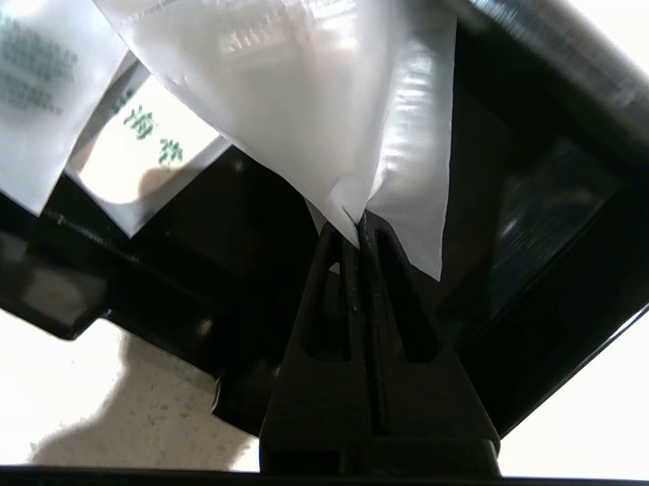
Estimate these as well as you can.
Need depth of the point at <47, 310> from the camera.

11.7 centimeters.

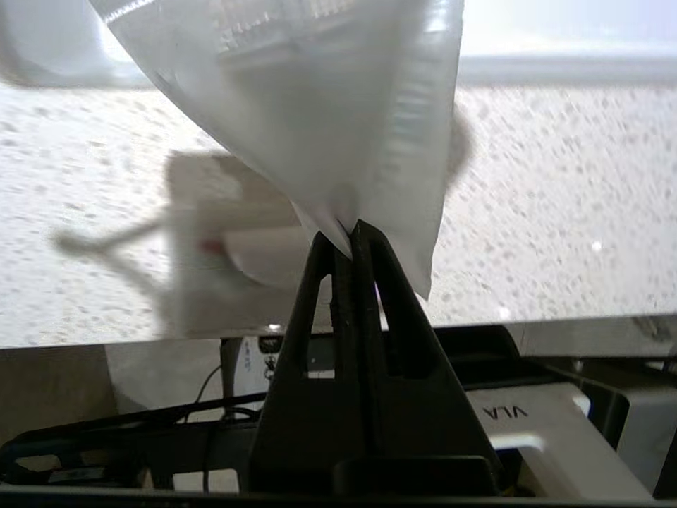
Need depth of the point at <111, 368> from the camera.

125.2 centimeters.

